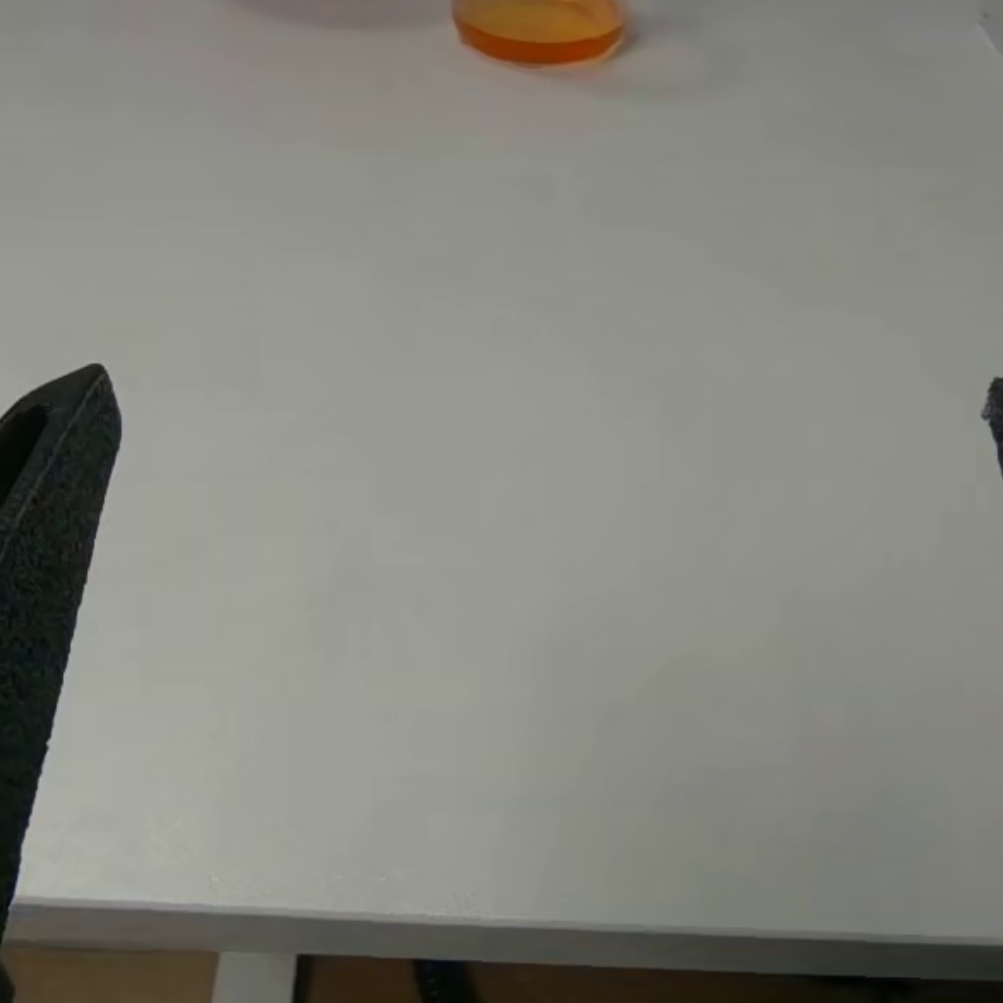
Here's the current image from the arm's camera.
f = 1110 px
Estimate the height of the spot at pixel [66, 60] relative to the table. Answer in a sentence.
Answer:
The spot at pixel [66, 60] is 0.0cm above the table.
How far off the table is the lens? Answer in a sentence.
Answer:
The camera is 21.0cm above the table.
